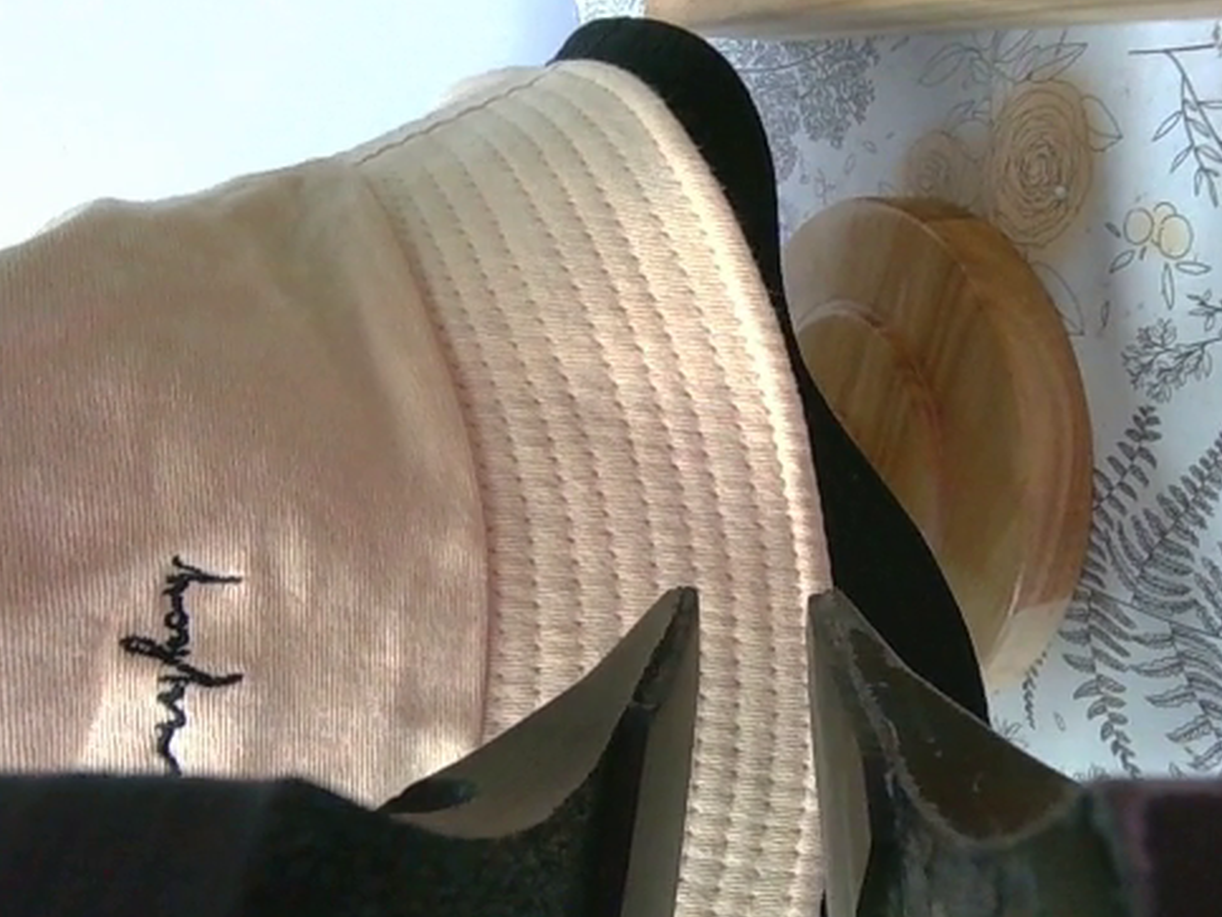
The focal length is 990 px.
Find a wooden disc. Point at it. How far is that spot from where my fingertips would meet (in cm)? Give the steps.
Where the fingertips would meet: pixel (754, 600), depth ≈ 14.9 cm
Wooden disc: pixel (953, 443), depth ≈ 25.7 cm
Forward = object depth − fingertip depth = 25.7 − 14.9 = 10.8 cm
Right of the fingertips ≈ 5.1 cm
Down from the fingertips ≈ -2.7 cm
Total distance = √(forward² + right² + down²) = √(10.8² + 5.1² + (-2.7)²) = 12.2 cm
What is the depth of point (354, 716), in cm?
15.6
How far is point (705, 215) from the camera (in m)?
0.19
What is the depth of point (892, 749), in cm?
8.4
